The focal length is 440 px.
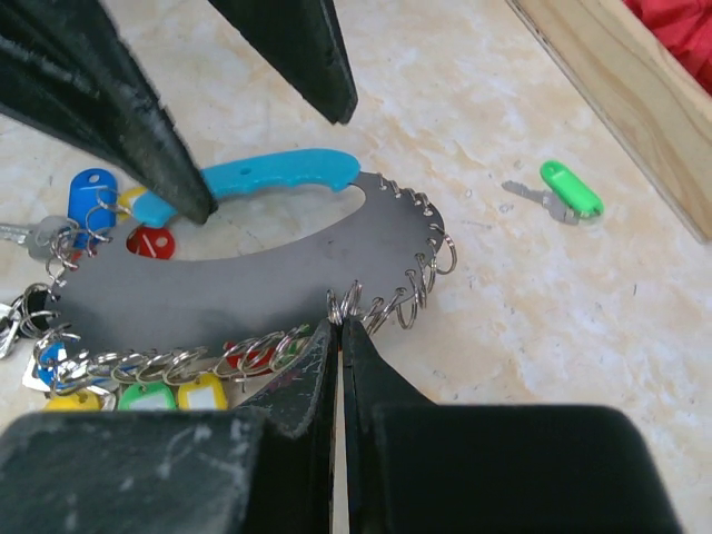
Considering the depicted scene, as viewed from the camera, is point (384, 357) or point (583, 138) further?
point (583, 138)

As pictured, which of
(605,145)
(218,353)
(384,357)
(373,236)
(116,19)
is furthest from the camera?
(605,145)

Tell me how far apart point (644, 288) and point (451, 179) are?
13.5 centimetres

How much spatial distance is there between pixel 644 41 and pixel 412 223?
23.0 centimetres

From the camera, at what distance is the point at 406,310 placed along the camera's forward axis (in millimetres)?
166

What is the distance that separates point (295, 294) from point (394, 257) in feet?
0.137

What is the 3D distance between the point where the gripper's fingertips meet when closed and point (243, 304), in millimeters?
45

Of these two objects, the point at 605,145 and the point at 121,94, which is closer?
the point at 121,94

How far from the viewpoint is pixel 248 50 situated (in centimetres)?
29.0

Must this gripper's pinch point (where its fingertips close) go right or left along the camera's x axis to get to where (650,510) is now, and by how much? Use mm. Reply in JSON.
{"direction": "right", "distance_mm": 24}

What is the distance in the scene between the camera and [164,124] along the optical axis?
0.098 meters

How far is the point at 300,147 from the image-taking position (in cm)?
26.4

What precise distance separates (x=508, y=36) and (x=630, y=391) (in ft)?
0.907

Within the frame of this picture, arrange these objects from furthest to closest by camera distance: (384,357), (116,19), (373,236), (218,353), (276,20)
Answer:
(116,19)
(384,357)
(373,236)
(218,353)
(276,20)

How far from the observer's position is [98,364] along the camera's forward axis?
0.533 feet

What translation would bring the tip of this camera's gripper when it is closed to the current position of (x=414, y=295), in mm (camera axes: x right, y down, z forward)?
(26, -11, 15)

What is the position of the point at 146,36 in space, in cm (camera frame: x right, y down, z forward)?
(-13.7, -15.3, 28.2)

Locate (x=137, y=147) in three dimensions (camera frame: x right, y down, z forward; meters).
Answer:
(-0.052, -0.029, 0.102)

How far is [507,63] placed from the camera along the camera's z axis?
0.329m

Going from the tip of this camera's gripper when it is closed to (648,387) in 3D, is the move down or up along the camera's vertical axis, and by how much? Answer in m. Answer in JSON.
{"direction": "down", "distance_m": 0.044}

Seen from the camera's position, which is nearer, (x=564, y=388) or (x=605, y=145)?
(x=564, y=388)

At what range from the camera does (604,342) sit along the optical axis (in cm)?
24.3

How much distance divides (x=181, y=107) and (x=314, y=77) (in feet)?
0.522

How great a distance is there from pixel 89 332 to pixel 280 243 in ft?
0.325

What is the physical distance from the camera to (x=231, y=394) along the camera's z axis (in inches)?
7.70

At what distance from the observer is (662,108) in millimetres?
279

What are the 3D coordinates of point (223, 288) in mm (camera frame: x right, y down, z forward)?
(-53, 7, 174)
